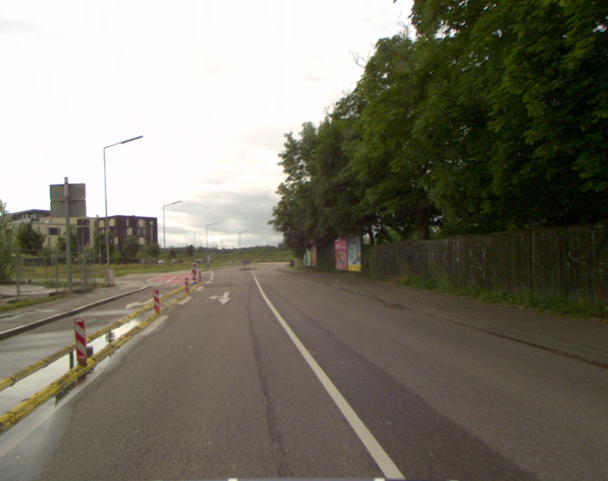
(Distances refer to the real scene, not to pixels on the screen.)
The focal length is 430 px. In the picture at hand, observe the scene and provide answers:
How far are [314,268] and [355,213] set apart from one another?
19.4 metres

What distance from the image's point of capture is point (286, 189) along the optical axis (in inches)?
1354

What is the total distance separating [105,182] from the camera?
2415 cm

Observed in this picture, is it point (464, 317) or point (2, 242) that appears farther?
point (2, 242)

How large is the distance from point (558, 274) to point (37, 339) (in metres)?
12.5

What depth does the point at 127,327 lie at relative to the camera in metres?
10.7

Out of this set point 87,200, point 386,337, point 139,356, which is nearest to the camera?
point 139,356

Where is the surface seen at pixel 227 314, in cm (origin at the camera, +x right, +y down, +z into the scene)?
(-230, 215, 1230)

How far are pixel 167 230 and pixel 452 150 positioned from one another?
47.0 m

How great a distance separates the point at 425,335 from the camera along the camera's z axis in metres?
9.36

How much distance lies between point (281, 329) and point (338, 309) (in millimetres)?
3824

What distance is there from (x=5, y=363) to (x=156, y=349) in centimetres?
267

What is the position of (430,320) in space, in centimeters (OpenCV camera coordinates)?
(302, 202, 1148)

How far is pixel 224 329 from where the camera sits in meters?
9.85

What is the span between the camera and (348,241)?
3121 centimetres

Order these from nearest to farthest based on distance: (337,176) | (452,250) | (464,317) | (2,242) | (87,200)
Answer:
(464,317)
(452,250)
(87,200)
(337,176)
(2,242)

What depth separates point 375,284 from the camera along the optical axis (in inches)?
882

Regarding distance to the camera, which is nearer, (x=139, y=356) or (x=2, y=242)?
(x=139, y=356)

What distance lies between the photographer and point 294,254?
6422cm

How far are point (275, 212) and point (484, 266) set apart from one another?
26.4 metres

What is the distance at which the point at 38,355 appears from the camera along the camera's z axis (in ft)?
24.6

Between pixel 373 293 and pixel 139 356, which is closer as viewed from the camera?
pixel 139 356

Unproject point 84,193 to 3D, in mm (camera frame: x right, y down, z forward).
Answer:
(-9695, -2083, 17756)
